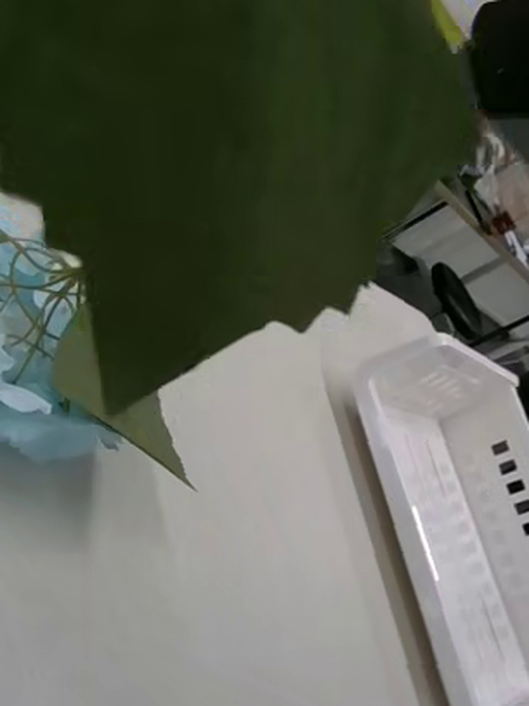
The surface at x=26, y=535: less than 20 inches from camera? Reply YES or NO.
YES.
Depth check: which is nearer the camera, the surface at x=384, y=488 or the surface at x=293, y=545?
Looking at the surface at x=384, y=488 and the surface at x=293, y=545, the camera sits closer to the surface at x=293, y=545.
camera to the surface at x=417, y=587 distance pls
The camera depth at the surface at x=417, y=587 is 23.7 inches.
depth of the surface at x=283, y=552
The surface at x=283, y=552 appears at a camera distance of 19.8 inches.
Under 300 inches from the camera, the surface at x=458, y=273? Reply YES or NO.
YES.
What is the true 3D distance from the surface at x=283, y=472 to the surface at x=293, y=545?
The Euclidean distance from the surface at x=283, y=472 to the surface at x=293, y=545 measures 2.3 inches.
Distance of the surface at x=458, y=273 relative to the surface at x=384, y=488?
Measured in 3D, the distance from the surface at x=384, y=488 to the surface at x=458, y=273 is 146.4 inches.
